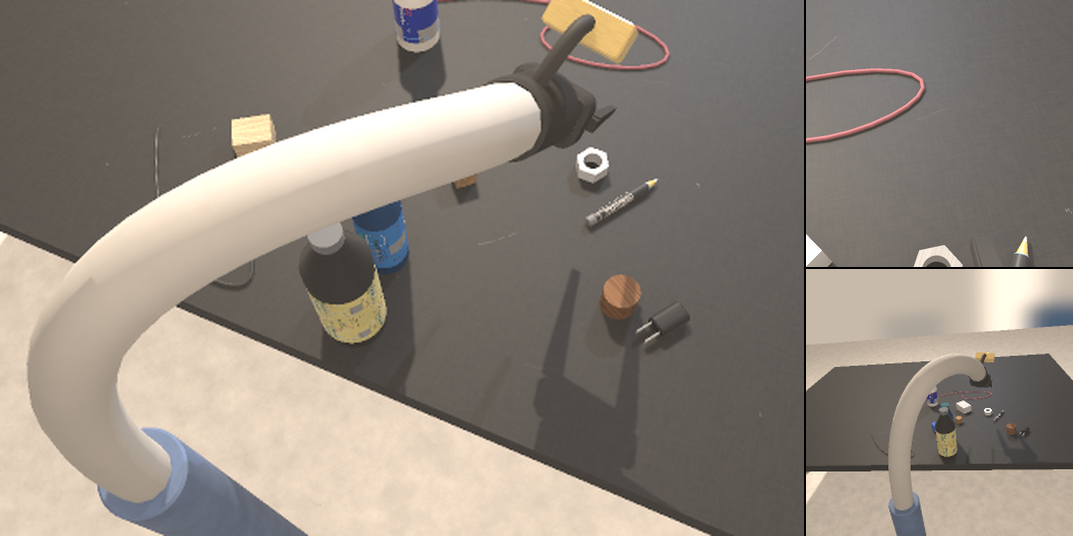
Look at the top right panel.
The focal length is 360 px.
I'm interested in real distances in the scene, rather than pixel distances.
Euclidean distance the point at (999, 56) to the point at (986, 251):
29.7cm
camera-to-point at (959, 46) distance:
39.9cm
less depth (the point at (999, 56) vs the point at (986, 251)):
the point at (986, 251)
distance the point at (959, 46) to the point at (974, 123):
10.4cm
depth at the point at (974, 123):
34.1cm
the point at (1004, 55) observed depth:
39.1cm
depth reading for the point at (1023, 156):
32.2cm
